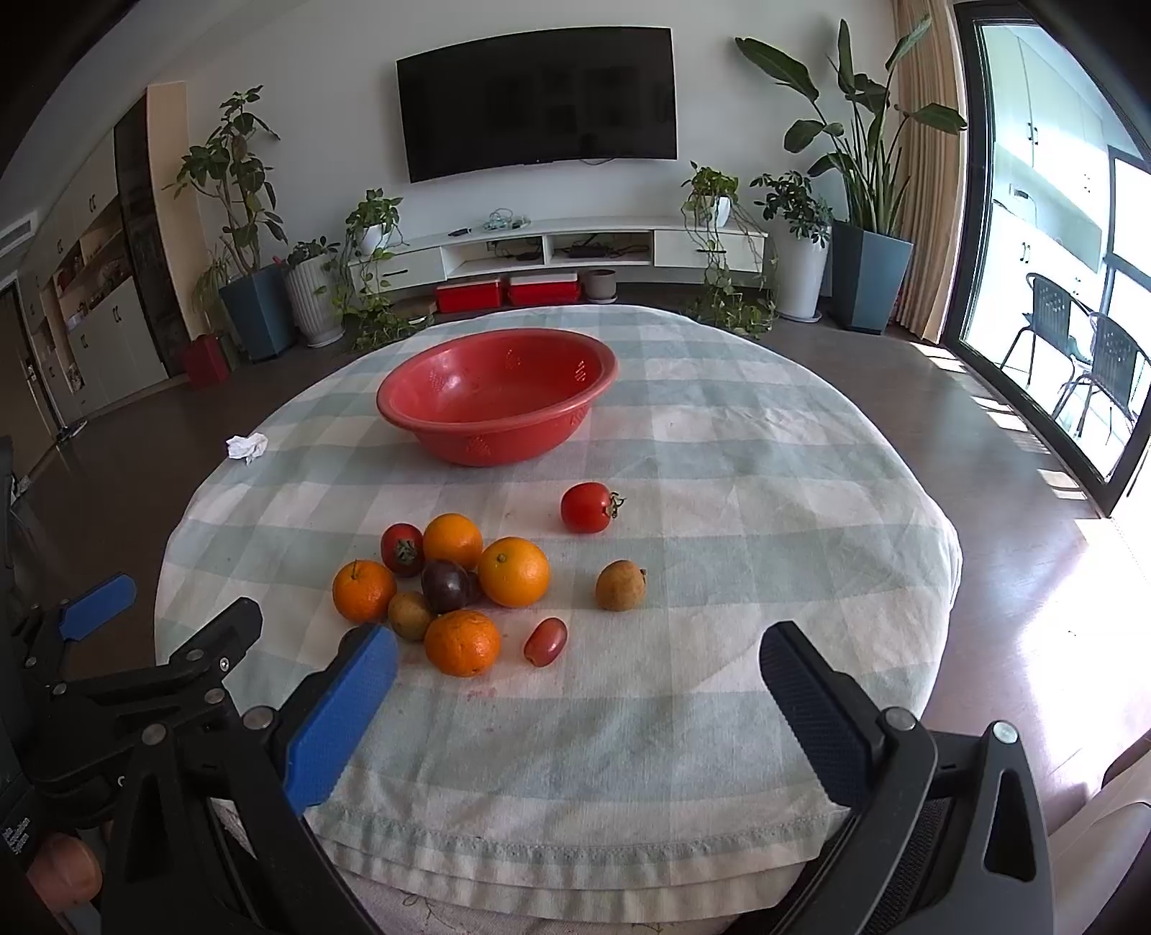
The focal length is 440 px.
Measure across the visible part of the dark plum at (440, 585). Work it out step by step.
True span: about 2.9 cm
Edge pixels: (422, 592), (474, 575)
Apparent span = sqrt((474 - 422)^2 + (592 - 575)^2) = 55 px
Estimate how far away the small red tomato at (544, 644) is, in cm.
22.4
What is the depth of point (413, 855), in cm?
13.3
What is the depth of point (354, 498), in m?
0.320
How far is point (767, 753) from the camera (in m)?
0.164
